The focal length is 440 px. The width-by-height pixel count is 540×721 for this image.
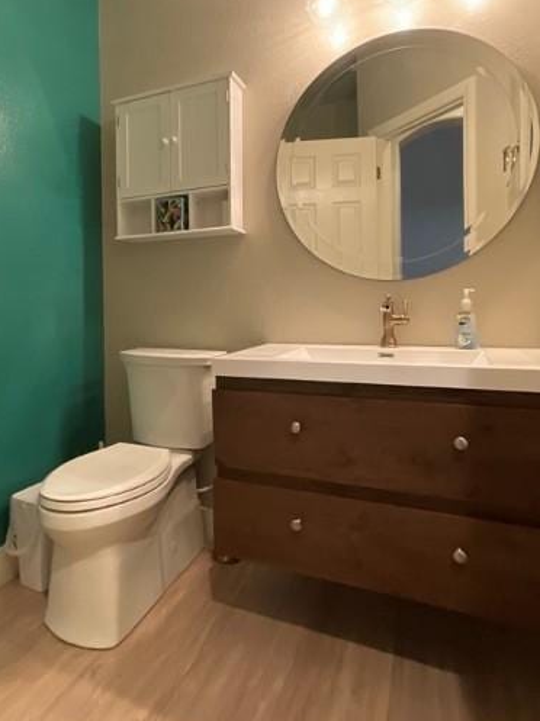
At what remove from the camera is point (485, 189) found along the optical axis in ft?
5.00

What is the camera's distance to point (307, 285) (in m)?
1.76

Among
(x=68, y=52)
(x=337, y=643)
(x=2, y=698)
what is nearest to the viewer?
(x=2, y=698)

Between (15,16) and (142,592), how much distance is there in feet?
7.00

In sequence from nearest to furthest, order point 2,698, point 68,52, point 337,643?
1. point 2,698
2. point 337,643
3. point 68,52

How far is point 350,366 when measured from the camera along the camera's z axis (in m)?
1.22

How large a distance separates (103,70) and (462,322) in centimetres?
196

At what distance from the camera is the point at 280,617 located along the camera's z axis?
153 cm

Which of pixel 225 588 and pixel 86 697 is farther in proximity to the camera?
pixel 225 588

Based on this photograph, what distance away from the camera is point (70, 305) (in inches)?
73.4

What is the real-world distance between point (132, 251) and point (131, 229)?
0.10m

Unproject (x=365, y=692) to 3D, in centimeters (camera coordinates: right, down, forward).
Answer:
(23, 85, 128)

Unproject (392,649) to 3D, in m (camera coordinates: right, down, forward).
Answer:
(0.35, 0.83, 1.43)

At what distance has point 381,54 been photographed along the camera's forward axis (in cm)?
155

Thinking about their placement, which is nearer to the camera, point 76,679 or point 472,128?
point 76,679

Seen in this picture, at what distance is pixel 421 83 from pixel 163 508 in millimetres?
1783

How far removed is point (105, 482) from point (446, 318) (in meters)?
1.27

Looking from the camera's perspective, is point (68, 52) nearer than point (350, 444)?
No

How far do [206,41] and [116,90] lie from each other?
498 millimetres

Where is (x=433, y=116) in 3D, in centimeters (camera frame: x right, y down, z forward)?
(57, -87, 155)

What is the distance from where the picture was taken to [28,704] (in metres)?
1.16

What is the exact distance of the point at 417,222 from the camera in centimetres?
160

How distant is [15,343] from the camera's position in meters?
1.60
